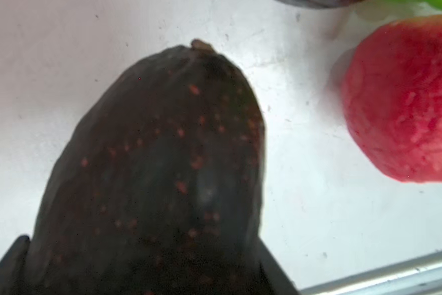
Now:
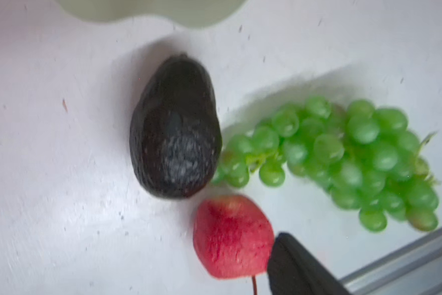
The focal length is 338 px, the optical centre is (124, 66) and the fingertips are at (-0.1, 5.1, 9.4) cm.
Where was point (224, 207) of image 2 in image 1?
out of view
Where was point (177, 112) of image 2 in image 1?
out of view
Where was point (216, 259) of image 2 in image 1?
[428, 137]
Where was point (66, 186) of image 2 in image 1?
[97, 3]
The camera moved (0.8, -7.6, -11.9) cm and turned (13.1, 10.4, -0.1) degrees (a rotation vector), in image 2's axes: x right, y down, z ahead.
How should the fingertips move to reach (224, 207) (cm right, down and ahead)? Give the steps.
In image 1: out of view, so can't triangulate
Estimated depth ~ 23.3 cm
Right of the camera ~ 6.8 cm
Down from the camera ~ 9.1 cm
From the fingertips = (right, down, depth) - fingertips = (6.8, 9.1, 23.3) - (-0.1, 5.1, 9.4) = (6.9, 4.0, 13.9) cm
Would the fingertips close on that exact spot? no
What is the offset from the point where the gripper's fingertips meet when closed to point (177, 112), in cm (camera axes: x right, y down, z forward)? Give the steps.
In image 1: out of view, so can't triangulate
Estimated depth ~ 20.5 cm
Right of the camera ~ 3.2 cm
Down from the camera ~ 2.6 cm
From the fingertips = (right, down, depth) - fingertips = (3.2, 2.6, 20.5) - (-0.1, 5.1, 9.4) = (3.3, -2.5, 11.1) cm
Would the fingertips close on that exact spot? no
